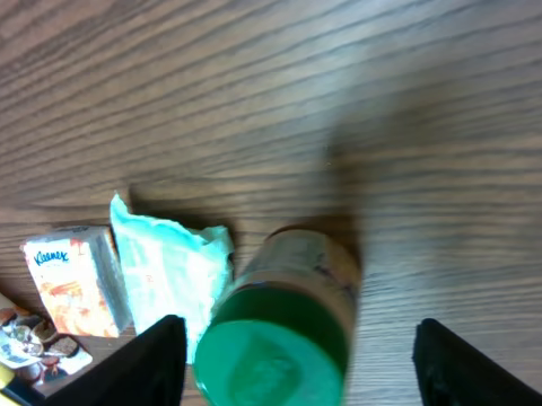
Query: A robot computes the horizontal offset from the green-lidded jar to the green packet at 175,257 in image pixels, with x increasing rightward. Is that offset negative or positive?
Result: negative
Query: After rotating the photo 90 degrees clockwise, is the green packet at 175,257 lower or higher than the green-lidded jar?
Result: higher
Query: Suppose the gripper picks items starting from the bottom of the frame and working up. Which of the green packet at 175,257 or the green-lidded jar does it pick first?
Result: the green-lidded jar
Query: If a loop walks image rows from top to bottom, which of the green-lidded jar or the green packet at 175,257 does it hit first?
Result: the green packet
